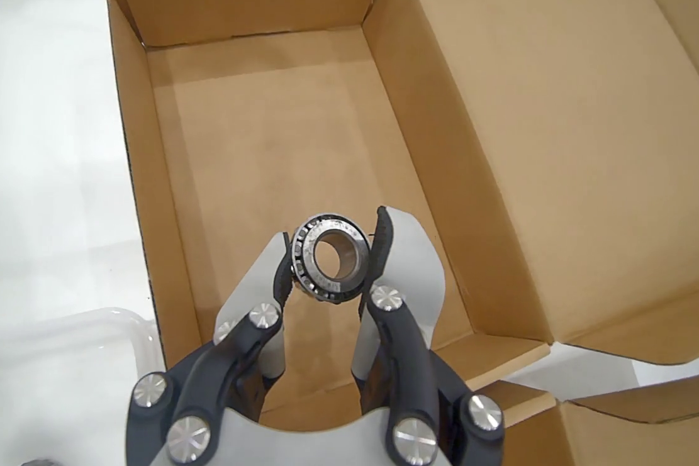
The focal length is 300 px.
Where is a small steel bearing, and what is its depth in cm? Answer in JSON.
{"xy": [338, 231], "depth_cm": 12.3}
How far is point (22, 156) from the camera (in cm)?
21.8
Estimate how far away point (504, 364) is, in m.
0.164
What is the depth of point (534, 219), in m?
0.180
